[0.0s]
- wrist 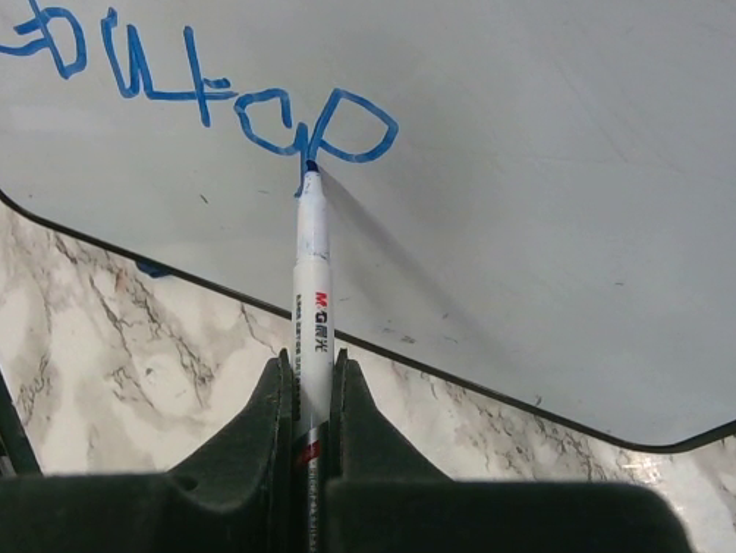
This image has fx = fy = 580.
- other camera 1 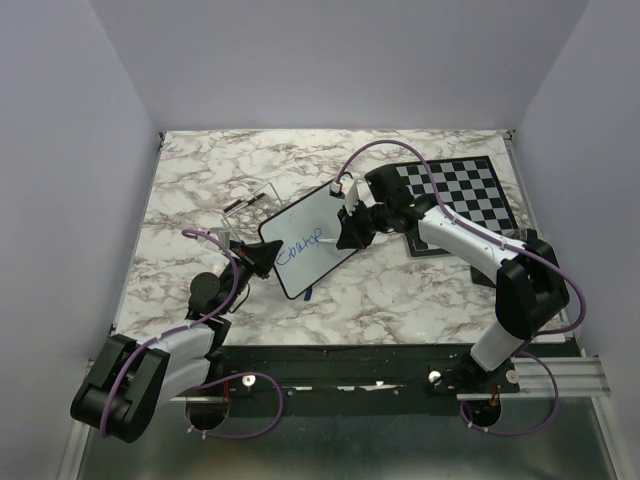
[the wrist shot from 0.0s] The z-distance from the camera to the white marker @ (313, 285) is 5.5 in.
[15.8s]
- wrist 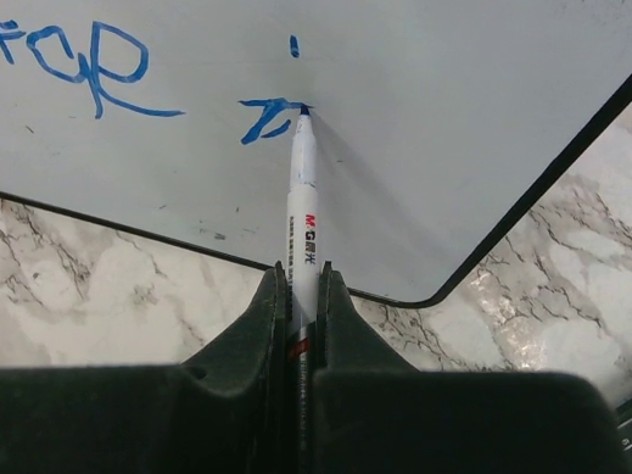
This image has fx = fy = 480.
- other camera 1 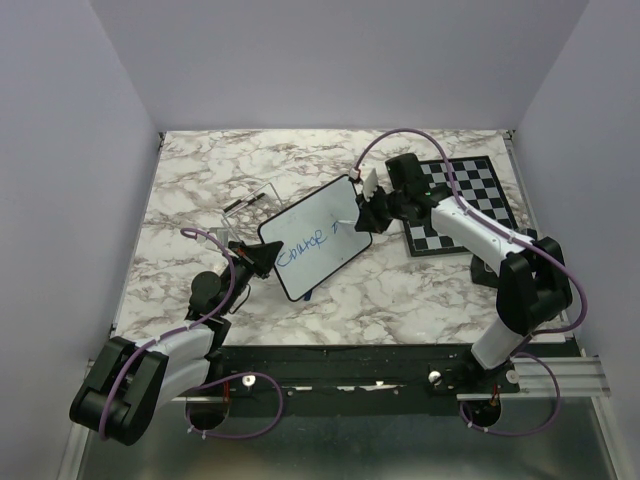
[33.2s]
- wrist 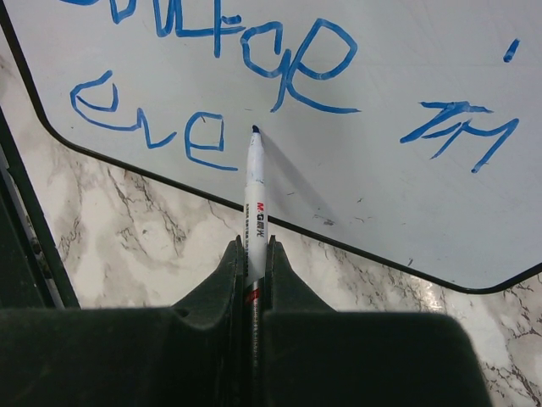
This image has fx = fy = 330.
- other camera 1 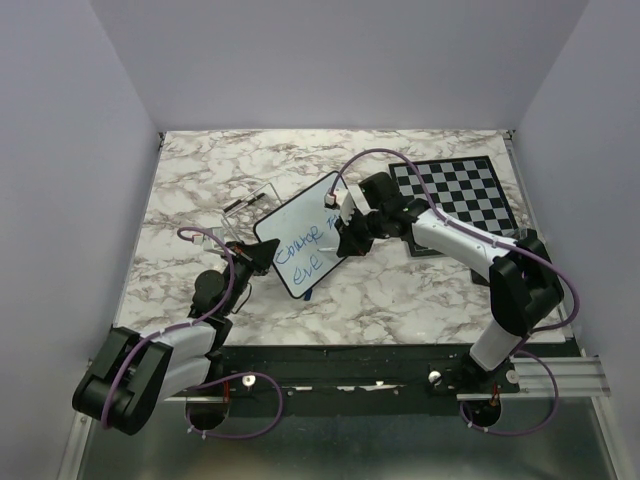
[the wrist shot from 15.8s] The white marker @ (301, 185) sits 5.5 in from the camera.
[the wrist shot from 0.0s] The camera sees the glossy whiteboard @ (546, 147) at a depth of 5.2 in.
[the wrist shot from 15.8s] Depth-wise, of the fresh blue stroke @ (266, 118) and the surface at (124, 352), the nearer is the fresh blue stroke @ (266, 118).
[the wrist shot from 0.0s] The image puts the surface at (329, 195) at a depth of 6.6 in.
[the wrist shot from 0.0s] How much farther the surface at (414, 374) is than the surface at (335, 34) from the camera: 5.2 in.
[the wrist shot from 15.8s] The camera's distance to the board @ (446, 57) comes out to 5.3 in.
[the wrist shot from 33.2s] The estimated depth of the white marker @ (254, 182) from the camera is 5.6 in.
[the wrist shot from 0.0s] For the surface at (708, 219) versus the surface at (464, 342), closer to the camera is the surface at (708, 219).
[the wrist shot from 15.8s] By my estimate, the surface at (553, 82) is 5.3 in from the camera.
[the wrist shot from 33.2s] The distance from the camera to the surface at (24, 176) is 11.3 in.
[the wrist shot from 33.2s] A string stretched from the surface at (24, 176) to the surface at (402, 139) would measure 12.2 in.
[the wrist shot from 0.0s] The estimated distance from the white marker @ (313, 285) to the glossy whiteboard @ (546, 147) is 2.4 in.
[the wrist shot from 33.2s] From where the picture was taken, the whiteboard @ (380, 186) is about 6.5 in away.
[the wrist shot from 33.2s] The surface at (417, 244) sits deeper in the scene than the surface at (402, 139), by 1.9 in.
